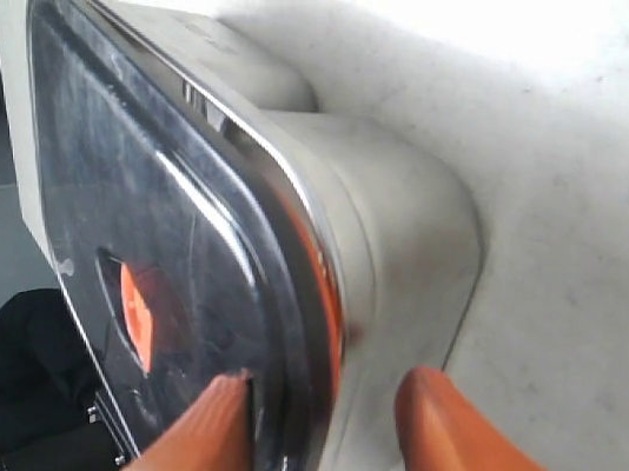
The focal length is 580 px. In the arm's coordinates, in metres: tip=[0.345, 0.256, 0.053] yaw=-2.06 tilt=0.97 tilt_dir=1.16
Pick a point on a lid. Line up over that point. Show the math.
Lid: at (160, 236)
Going straight down, the gripper lands at: (331, 412)
Error right in the picture ≈ -0.054 m
Error up in the picture ≈ 0.023 m
Picture right, in the arm's axes = (cos(yaw), sin(yaw)) = (cos(-2.06), sin(-2.06)) = (-0.470, -0.883)
Picture up, in the arm's axes = (-sin(yaw), cos(yaw)) = (0.883, -0.470)
Move = error right × picture right + error up × picture up = -0.054 × (-0.470, -0.883) + 0.023 × (0.883, -0.470) = (0.046, 0.037) m
Goal = tip + move = (0.345, 0.256) + (0.046, 0.037) = (0.391, 0.293) m
Distance to move = √(0.046² + 0.037²) = 0.059 m
Lined up before moving (within 0.02 m)? 0.059 ≥ 0.02, so no
